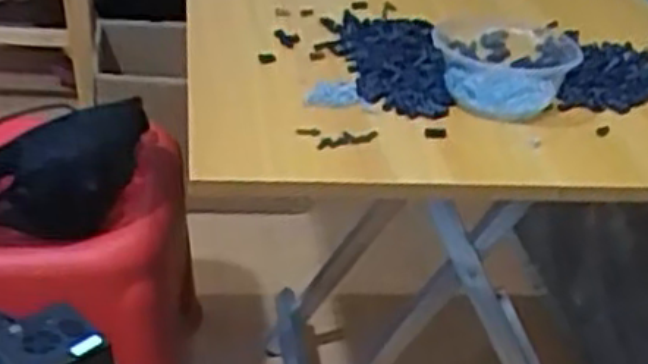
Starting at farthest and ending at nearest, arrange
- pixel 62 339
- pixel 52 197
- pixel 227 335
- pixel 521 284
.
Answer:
pixel 521 284
pixel 227 335
pixel 52 197
pixel 62 339

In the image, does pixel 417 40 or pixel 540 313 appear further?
pixel 540 313

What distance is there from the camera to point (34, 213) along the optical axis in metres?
0.993

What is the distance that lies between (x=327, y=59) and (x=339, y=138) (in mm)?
177

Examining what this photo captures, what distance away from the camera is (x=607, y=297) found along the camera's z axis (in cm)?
130.8

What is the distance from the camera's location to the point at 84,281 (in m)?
0.965

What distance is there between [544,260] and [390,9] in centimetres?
60.2

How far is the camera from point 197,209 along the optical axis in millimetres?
1598

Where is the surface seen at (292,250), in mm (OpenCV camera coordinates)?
(-49, 108, 1507)

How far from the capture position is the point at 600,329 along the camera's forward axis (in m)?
1.308

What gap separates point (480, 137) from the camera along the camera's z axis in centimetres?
86.1

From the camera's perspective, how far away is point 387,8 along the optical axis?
1146mm

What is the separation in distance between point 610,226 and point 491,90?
1.600 feet

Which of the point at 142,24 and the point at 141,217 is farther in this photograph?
the point at 142,24

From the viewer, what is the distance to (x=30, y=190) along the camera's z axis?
99.2 cm

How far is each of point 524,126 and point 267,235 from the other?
0.743 metres

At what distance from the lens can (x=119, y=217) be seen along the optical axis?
1.014 m

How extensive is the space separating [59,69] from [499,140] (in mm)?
1402

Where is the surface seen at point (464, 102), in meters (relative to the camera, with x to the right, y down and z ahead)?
(0.132, -0.075, 0.902)

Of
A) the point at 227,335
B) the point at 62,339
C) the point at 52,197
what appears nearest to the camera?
the point at 62,339

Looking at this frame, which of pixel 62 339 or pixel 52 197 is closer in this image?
pixel 62 339

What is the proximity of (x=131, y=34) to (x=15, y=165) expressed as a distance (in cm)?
71.9

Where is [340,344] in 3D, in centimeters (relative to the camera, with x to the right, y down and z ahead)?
(2.6, 24.5, 143.7)
